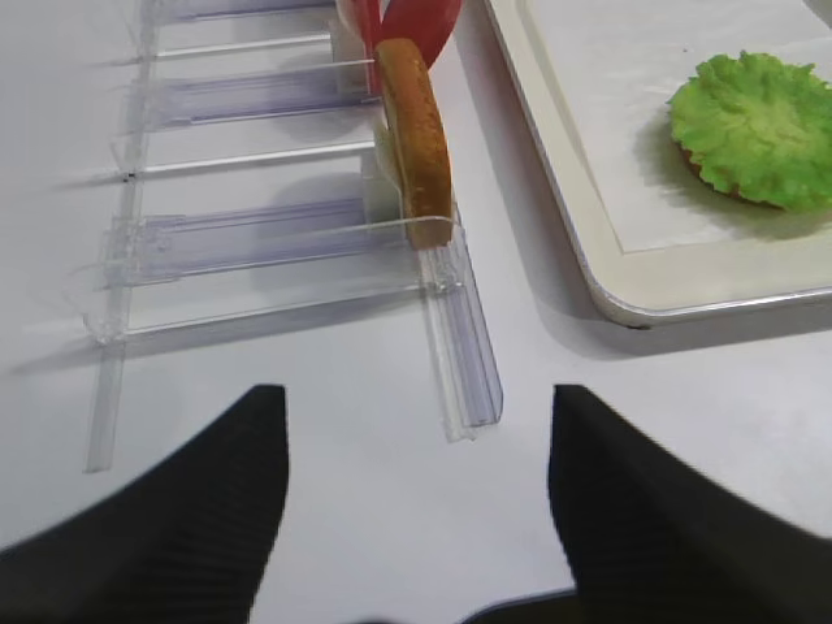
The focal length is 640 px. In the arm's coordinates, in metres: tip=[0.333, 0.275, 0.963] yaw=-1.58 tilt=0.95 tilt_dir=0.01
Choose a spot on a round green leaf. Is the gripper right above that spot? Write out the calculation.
Round green leaf: pixel (761, 130)
Spot straight below the gripper: (426, 571)
Offset right in the picture ≈ 0.187 m
Offset up in the picture ≈ 0.219 m
Picture right, in the arm's axes = (cos(yaw), sin(yaw)) = (cos(-1.58), sin(-1.58)) = (-0.009, -1.000)
Picture up, in the arm's axes = (-sin(yaw), cos(yaw)) = (1.000, -0.009)
Move = offset right × picture right + offset up × picture up = 0.187 × (-0.009, -1.000) + 0.219 × (1.000, -0.009) = (0.217, -0.189) m
Goal = tip + move = (0.333, 0.275) + (0.217, -0.189) = (0.550, 0.086) m
Distance to move = √(0.217² + (-0.189)²) = 0.288 m
Lined up (within 0.02 m)? 0.288 ≥ 0.02, so no
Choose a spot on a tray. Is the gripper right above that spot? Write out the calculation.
Tray: pixel (601, 256)
Spot straight below the gripper: (426, 571)
Offset right in the picture ≈ 0.091 m
Offset up in the picture ≈ 0.144 m
Picture right, in the arm's axes = (cos(yaw), sin(yaw)) = (cos(-1.58), sin(-1.58)) = (-0.009, -1.000)
Picture up, in the arm's axes = (-sin(yaw), cos(yaw)) = (1.000, -0.009)
Move = offset right × picture right + offset up × picture up = 0.091 × (-0.009, -1.000) + 0.144 × (1.000, -0.009) = (0.143, -0.092) m
Goal = tip + move = (0.333, 0.275) + (0.143, -0.092) = (0.476, 0.183) m
Distance to move = √(0.143² + (-0.092)²) = 0.170 m
Lined up (within 0.02 m)? 0.170 ≥ 0.02, so no
